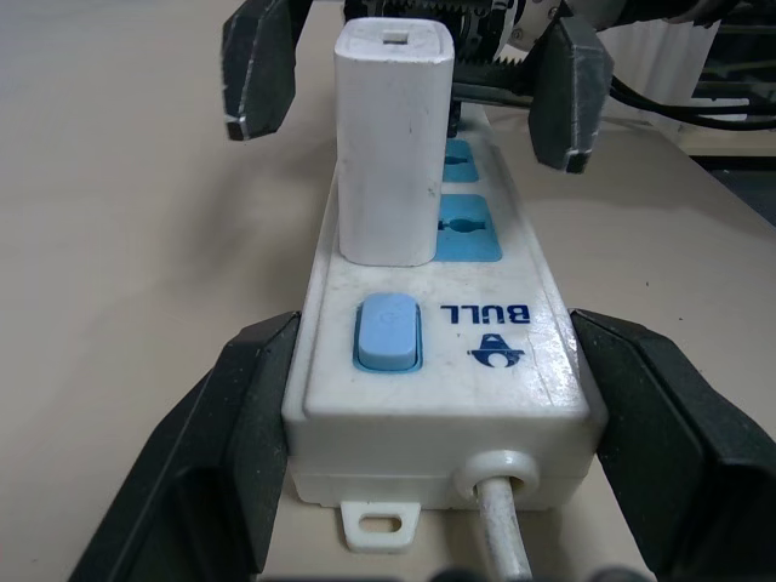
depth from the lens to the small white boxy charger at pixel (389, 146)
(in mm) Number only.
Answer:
92
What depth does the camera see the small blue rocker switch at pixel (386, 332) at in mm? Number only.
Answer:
90
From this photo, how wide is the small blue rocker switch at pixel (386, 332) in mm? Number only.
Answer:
13
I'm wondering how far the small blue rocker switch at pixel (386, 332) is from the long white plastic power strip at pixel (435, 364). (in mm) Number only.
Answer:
11
